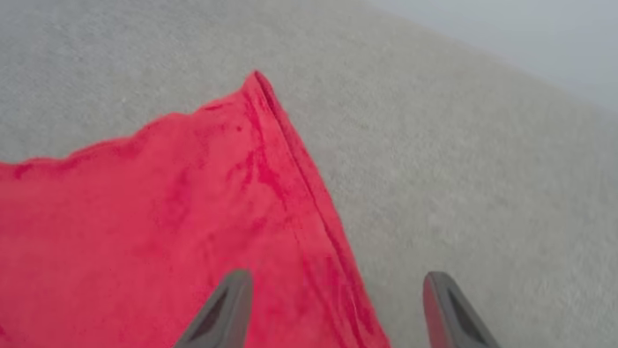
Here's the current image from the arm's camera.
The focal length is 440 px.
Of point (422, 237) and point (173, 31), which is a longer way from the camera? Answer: Point (173, 31).
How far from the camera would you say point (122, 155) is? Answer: 270 millimetres.
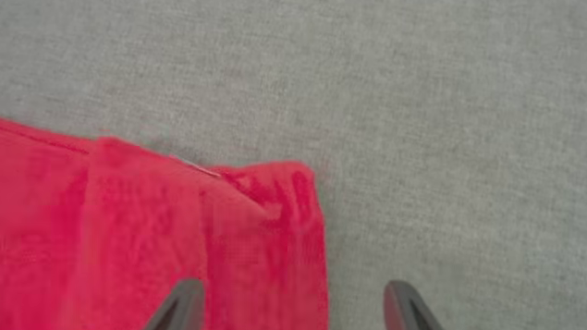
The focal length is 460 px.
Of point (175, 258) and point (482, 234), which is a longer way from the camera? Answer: Point (482, 234).
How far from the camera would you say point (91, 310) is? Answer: 153 millimetres.
